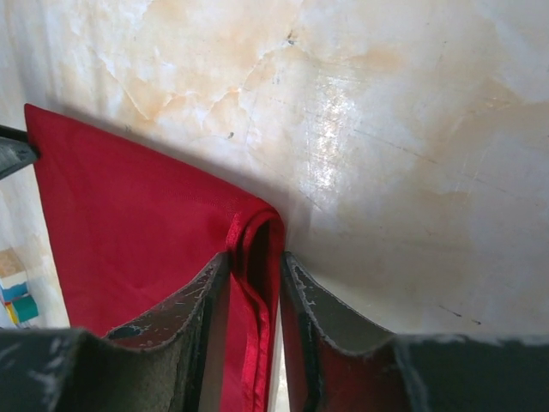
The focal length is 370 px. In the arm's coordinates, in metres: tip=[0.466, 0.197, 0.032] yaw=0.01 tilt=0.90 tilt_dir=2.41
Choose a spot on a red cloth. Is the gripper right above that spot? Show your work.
Red cloth: pixel (144, 215)
Where the gripper would land: (257, 258)
Gap right in the picture ≈ -0.093 m
Gap up in the picture ≈ -0.005 m (as if seen from straight overhead; perspective puts the point's pixel above the landing spot)
Picture right, in the arm's axes = (cos(yaw), sin(yaw)) = (cos(0.01), sin(0.01)) = (1.000, 0.010)
Picture up, in the arm's axes = (-sin(yaw), cos(yaw)) = (-0.010, 1.000)
Move = gap right × picture right + gap up × picture up = -0.093 × (1.000, 0.010) + (-0.005) × (-0.010, 1.000) = (-0.093, -0.006) m
Goal = tip + move = (0.466, 0.197) + (-0.093, -0.006) = (0.373, 0.191) m
Length of the move = √((-0.093)² + (-0.006)²) = 0.093 m
Lined up (within 0.02 m)? 0.093 ≥ 0.02, so no
